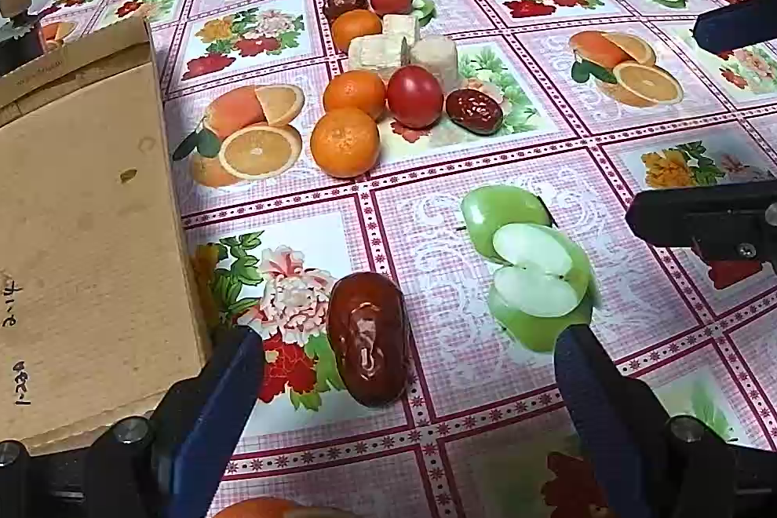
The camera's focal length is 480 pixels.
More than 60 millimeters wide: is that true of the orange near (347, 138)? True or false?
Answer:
false
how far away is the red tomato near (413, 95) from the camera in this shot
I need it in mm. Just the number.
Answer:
243
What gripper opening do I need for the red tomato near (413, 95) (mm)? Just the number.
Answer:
29
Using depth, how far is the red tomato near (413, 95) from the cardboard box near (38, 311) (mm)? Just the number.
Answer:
221
